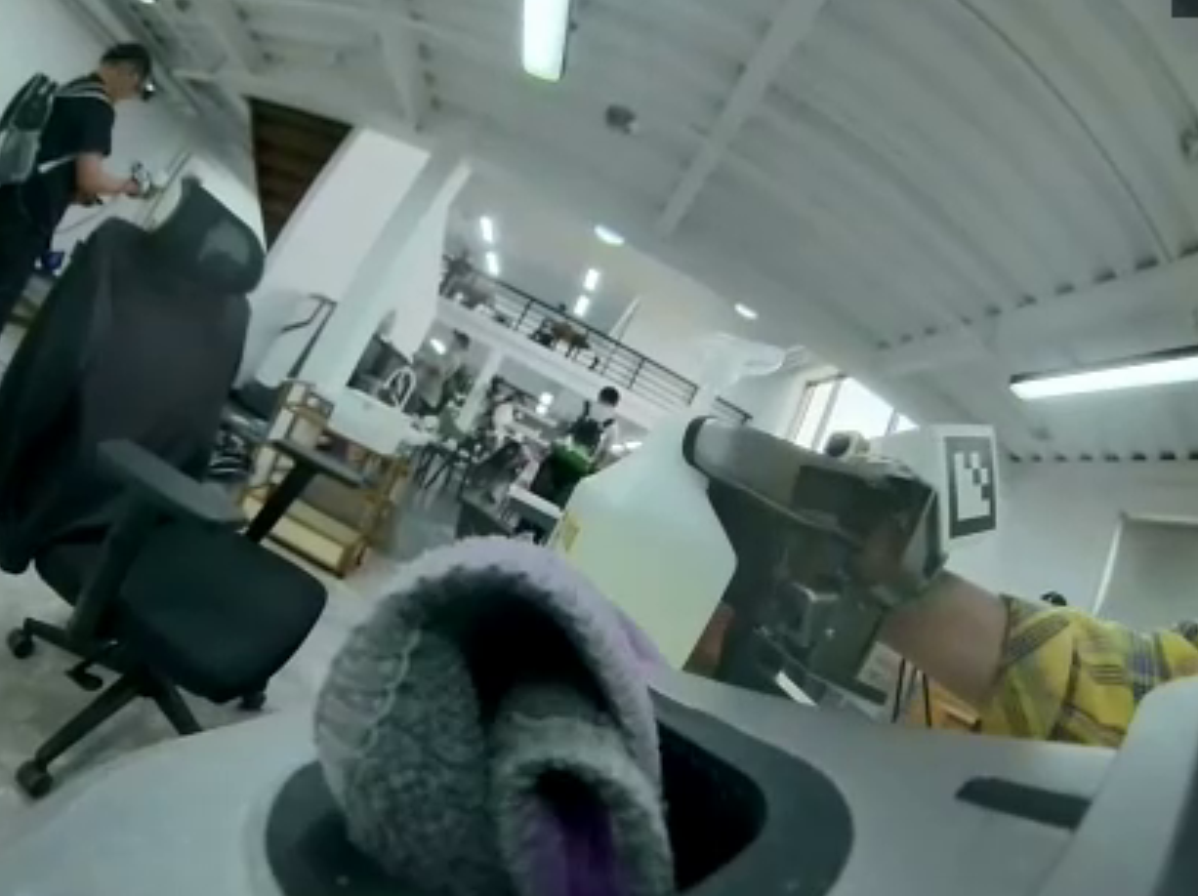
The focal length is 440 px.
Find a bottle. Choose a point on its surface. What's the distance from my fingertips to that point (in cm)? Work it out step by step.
Where the fingertips would meet: at (566, 646), depth ≈ 11.0 cm
Bottle: at (640, 528), depth ≈ 19.7 cm
Ahead = object depth − fingertip depth = 19.7 − 11.0 = 8.7 cm
Right of the fingertips ≈ 3.9 cm
Down from the fingertips ≈ -1.4 cm
Straight-line distance = √(ahead² + right² + down²) = √(8.7² + 3.9² + (-1.4)²) = 9.6 cm
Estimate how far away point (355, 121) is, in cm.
288.9
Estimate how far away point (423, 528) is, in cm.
277.2
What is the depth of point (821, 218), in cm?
211.3
